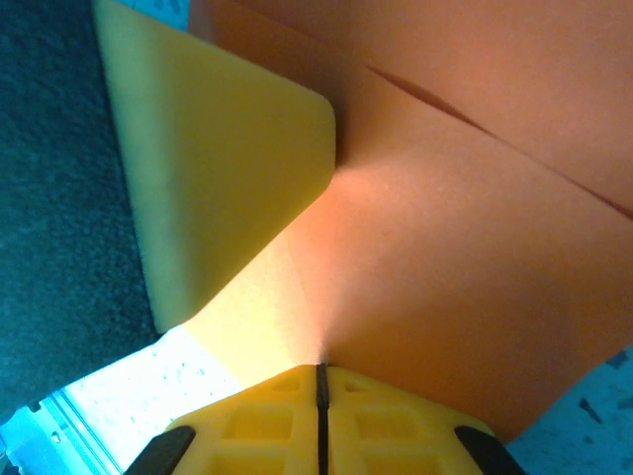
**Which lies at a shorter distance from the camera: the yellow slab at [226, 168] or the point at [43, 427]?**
The nearer one is the yellow slab at [226, 168].

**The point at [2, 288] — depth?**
It's 3.8 cm away.

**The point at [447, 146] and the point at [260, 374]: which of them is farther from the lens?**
The point at [260, 374] is the farther one.

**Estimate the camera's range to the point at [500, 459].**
I'd estimate 5.4 cm.

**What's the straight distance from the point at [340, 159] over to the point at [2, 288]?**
Roughly 5.3 cm.

